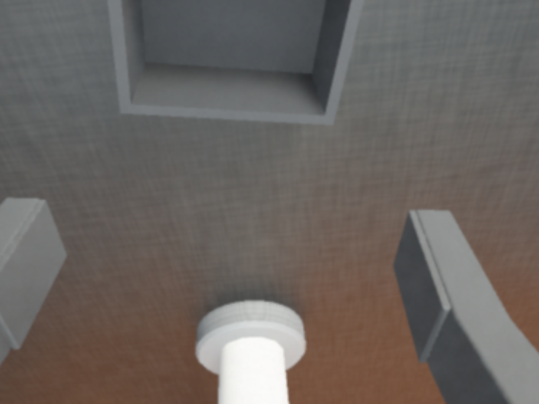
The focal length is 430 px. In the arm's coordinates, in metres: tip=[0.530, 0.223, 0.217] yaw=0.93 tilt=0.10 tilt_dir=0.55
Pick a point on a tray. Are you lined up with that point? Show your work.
Tray: at (230, 22)
Where the gripper would land: (229, 40)
Error right in the image ≈ 0.001 m
Error up in the image ≈ 0.008 m
Image right, in the arm's axes = (cos(yaw), sin(yaw)) = (cos(0.93), sin(0.93)) = (0.598, 0.802)
Image up, in the arm's axes = (-sin(yaw), cos(yaw)) = (-0.802, 0.598)
Move = error right · image right + error up · image up = 0.001 · (0.598, 0.802) + 0.008 · (-0.802, 0.598) = (-0.006, 0.006) m
New position = tip + move = (0.530, 0.223) + (-0.006, 0.006) = (0.524, 0.229) m
Distance to move = √((-0.006)² + 0.006²) = 0.008 m
Lined up (within 0.02 m)? 0.008 < 0.02, so yes
